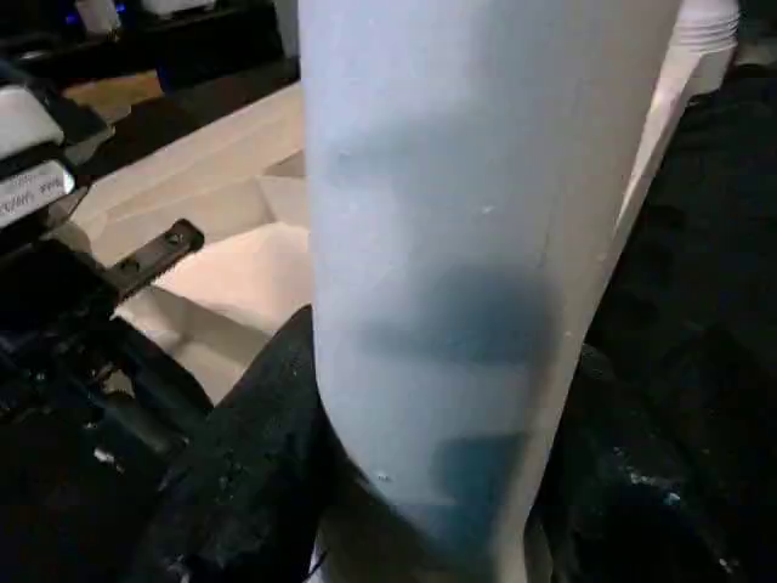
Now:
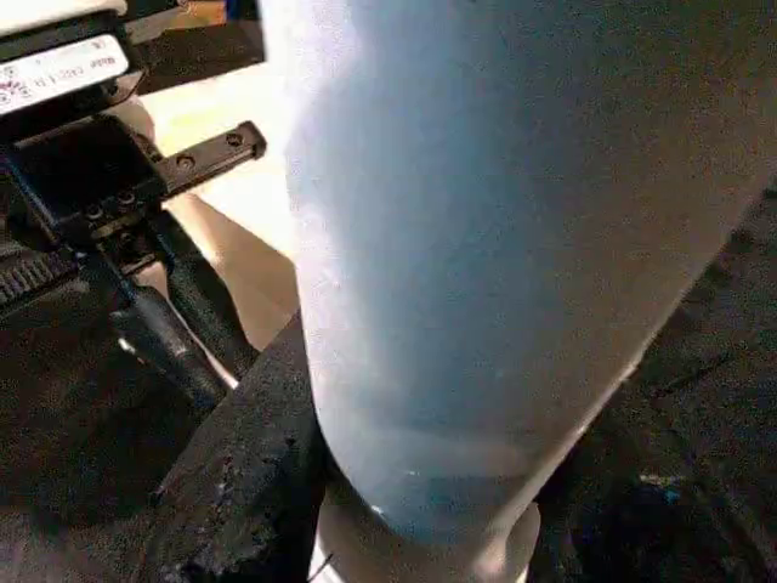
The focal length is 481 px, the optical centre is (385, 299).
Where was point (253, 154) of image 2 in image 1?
[191, 249]
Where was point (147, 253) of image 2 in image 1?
[105, 363]
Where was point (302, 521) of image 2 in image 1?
on the gripper
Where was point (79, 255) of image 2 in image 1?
[39, 377]
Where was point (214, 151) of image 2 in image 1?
[155, 252]
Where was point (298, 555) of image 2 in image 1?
on the gripper
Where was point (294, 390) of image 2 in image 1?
on the gripper
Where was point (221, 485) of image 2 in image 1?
on the gripper
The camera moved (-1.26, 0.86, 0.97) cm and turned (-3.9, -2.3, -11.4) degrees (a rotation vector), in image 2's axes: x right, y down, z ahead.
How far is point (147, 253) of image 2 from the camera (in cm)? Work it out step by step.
Match in image 1: (105, 363)
Lens distortion: small
Without the rotation = (105, 363) rotated by (3.9, 2.3, 11.4) degrees = (127, 276)
Disparity in y = 276 - 253 = 23 px
Pixels from centre = 276 - 299 = -23 px
Depth = (focal length * move down - pixels from centre * move ahead) / disparity = (481 * 0.86 - (-23) * 0.97) / 23 = (413.66 - (-22.31)) / 23 = 435.97 / 23 = 19.0 cm
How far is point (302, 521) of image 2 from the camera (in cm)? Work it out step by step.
Match in image 1: it moves with the camera, so can't triangulate
Depth: about 6.7 cm
